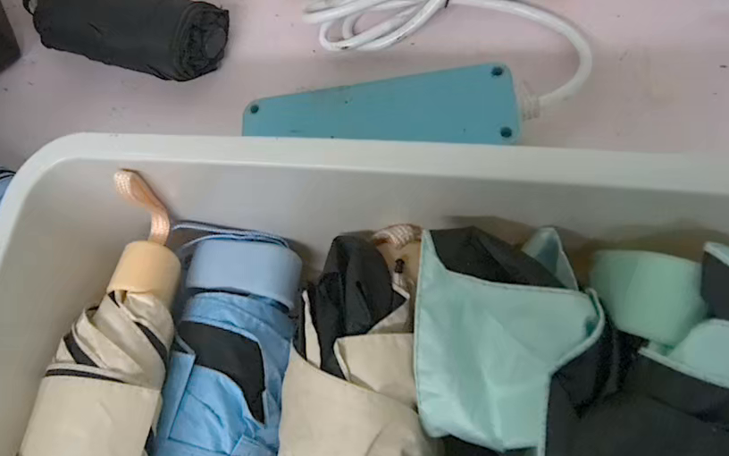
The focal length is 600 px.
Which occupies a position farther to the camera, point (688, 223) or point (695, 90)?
point (695, 90)

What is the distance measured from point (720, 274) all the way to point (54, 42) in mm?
436

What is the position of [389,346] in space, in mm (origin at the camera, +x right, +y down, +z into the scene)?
(7, 39, 226)

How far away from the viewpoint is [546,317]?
7.70 inches

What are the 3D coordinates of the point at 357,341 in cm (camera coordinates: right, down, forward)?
(-0.4, 3.8, 22.7)

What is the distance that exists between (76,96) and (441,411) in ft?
1.188

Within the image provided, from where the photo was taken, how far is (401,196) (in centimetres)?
22.0

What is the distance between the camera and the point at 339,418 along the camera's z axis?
0.221 m

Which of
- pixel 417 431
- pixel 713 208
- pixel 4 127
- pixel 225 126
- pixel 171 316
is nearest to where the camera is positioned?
pixel 713 208

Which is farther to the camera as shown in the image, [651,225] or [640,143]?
[640,143]

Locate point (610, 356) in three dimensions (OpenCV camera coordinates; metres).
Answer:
(0.072, 0.034, 0.192)

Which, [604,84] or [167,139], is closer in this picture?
[167,139]

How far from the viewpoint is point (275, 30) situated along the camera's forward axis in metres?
0.417

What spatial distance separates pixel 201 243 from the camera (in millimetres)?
280

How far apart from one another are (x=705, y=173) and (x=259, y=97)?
11.18 inches

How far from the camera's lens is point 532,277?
20.6 centimetres

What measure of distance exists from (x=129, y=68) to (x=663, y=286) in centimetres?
35.3

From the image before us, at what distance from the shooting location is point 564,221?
0.706ft

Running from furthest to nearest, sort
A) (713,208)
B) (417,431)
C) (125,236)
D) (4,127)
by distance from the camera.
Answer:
1. (4,127)
2. (125,236)
3. (417,431)
4. (713,208)

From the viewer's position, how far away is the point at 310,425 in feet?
0.743

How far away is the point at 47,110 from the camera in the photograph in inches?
17.22

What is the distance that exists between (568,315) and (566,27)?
22.6 centimetres

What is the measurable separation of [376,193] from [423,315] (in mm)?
45
